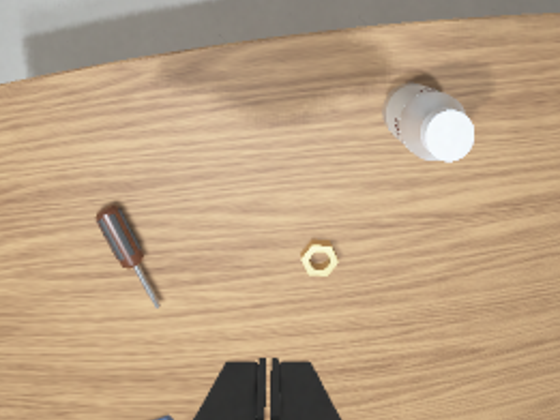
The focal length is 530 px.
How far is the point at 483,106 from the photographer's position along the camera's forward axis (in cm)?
38.8

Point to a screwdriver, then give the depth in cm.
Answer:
(123, 243), 40.4 cm

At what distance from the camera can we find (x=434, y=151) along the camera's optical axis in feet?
0.97

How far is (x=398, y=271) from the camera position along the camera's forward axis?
1.416ft

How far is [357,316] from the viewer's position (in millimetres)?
445

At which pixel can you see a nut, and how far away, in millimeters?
(327, 264), 421 millimeters

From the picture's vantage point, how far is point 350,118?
39.3 cm

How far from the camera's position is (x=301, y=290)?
438mm

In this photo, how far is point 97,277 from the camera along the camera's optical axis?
438 mm

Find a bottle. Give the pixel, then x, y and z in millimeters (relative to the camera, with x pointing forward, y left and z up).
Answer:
(428,123), at (293, -85, 49)
